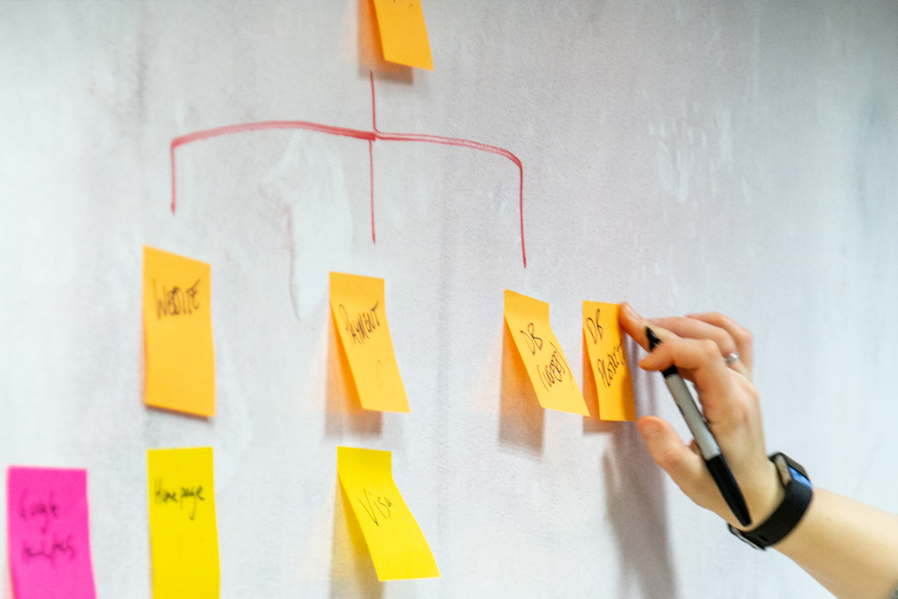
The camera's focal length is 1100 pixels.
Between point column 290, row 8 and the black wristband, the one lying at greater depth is the black wristband.
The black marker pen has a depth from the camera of 64.7cm.
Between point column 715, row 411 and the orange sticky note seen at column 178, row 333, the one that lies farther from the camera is point column 715, row 411.
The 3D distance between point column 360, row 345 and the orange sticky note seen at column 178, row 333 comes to 9.7cm.
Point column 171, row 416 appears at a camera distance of 51.1cm.
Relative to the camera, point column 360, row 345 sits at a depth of 56.6cm.
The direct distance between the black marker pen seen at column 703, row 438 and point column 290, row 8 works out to 33.7cm.
